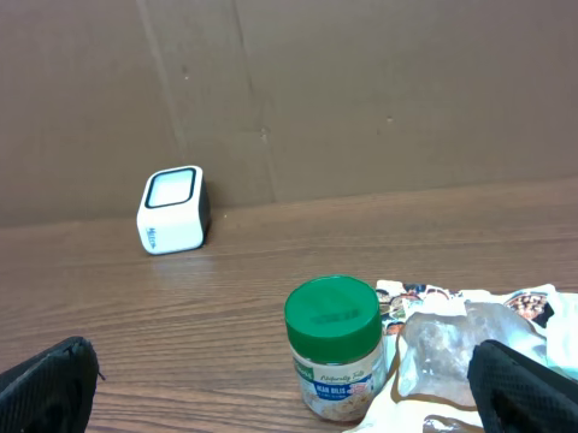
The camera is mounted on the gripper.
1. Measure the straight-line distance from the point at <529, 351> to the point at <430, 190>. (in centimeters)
About 34.8 cm.
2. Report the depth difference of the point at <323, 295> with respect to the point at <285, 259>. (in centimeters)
About -21.3 cm.
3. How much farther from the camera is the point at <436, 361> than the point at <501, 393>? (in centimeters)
About 18.4 cm.
